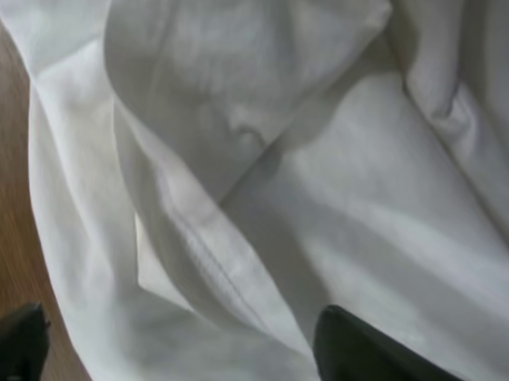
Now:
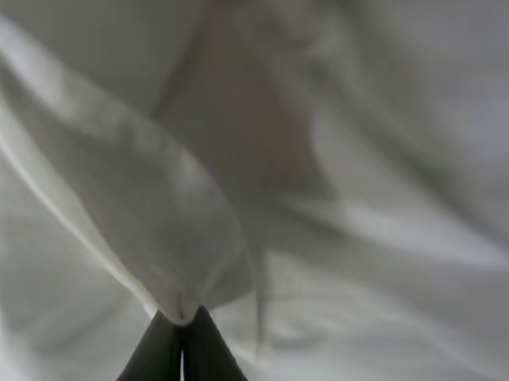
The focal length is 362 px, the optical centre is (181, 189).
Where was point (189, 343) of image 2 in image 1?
on the gripper
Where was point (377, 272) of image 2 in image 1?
[441, 319]
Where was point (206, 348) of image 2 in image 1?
on the gripper
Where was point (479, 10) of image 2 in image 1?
out of view
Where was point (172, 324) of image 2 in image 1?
on the gripper
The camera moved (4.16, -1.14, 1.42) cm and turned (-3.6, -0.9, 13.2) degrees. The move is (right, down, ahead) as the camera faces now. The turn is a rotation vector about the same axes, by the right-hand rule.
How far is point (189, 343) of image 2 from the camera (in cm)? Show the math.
Match in image 1: it moves with the camera, so can't triangulate
Depth by eye: about 7.0 cm
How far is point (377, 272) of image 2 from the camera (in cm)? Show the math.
Match in image 1: (441, 319)
Lens distortion: small
With the camera's turn undone = (441, 319) rotated by (3.6, 0.9, -13.2) degrees = (466, 233)
Parallax in x = 466 - 377 = 89 px
Pixels from centre = 466 - 181 = 285 px
Depth = (focal length * move right - pixels from centre * move ahead) / parallax = (362 * 4.16 - 285 * 1.42) / 89 = (1505.92 - 404.7) / 89 = 1101.22 / 89 = 12.4 cm
